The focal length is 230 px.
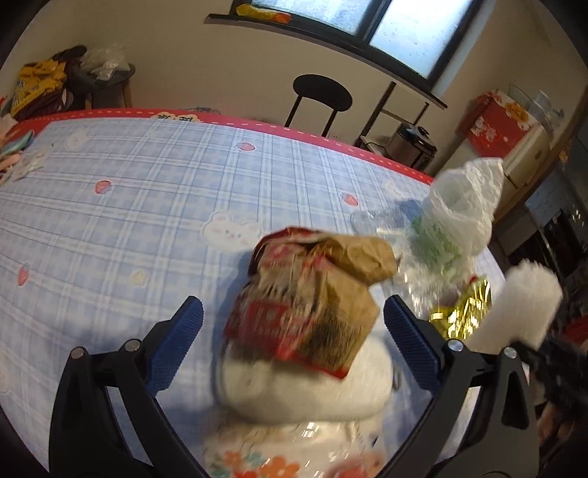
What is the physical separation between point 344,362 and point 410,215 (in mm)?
281

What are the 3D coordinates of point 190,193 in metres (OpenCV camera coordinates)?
(-0.124, -0.051, 0.248)

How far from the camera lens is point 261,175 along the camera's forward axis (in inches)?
12.04

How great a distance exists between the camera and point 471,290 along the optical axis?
21.7cm

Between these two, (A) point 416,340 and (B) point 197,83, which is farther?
(B) point 197,83

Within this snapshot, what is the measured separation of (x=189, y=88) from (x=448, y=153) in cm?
201.3

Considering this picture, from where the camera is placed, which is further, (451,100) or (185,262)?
(451,100)

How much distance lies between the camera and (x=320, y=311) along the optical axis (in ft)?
0.44

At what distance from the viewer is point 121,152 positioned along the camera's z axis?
0.25 metres

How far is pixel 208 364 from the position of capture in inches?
6.07

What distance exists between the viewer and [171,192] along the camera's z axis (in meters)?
0.24

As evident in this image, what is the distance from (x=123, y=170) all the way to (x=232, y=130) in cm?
19.8

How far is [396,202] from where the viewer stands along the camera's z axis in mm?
386

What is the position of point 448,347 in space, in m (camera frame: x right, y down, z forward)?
(0.058, 0.042, 0.062)

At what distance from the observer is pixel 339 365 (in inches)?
5.25

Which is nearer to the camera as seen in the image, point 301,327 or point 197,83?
point 301,327

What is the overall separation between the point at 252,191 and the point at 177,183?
9.8 centimetres
